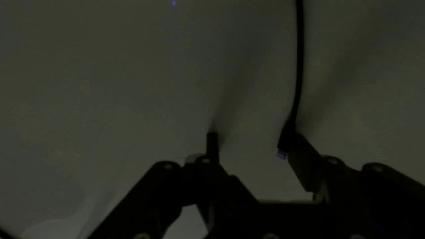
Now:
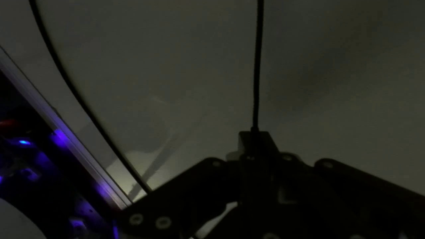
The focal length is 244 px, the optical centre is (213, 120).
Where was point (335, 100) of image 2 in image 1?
[121, 21]
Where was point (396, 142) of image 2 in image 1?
[204, 50]
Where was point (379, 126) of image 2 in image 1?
[179, 38]
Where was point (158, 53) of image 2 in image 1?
out of view
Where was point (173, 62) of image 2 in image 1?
out of view
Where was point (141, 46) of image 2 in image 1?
out of view
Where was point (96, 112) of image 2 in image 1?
out of view
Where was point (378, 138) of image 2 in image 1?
[186, 53]
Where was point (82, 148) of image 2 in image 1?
out of view
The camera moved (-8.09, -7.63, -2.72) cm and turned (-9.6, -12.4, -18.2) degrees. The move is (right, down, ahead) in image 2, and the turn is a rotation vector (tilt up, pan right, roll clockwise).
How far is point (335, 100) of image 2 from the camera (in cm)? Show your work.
Match in image 1: (121, 21)
Lens distortion: small
Without the rotation = (121, 21) rotated by (9.6, 12.4, 18.2) degrees = (214, -42)
Parallax in y = -42 − 100 = -142 px
Pixels from centre = -42 − 120 = -162 px
Depth = (focal length × move down − pixels from centre × move ahead) / parallax = (244 × (-7.63) − (-162) × (-2.72)) / (-142) = (-1861.72 − 440.64) / (-142) = -2302.36 / (-142) = 16.2 cm
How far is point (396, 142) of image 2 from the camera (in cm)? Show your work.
Match in image 1: (204, 50)
Lens distortion: small
Without the rotation = (204, 50) rotated by (9.6, 12.4, 18.2) degrees = (289, 11)
Parallax in y = 11 − 142 = -131 px
Pixels from centre = 11 − 120 = -109 px
Depth = (focal length × move down − pixels from centre × move ahead) / parallax = (244 × (-7.63) − (-109) × (-2.72)) / (-131) = (-1861.72 − 296.48) / (-131) = -2158.2 / (-131) = 16.5 cm
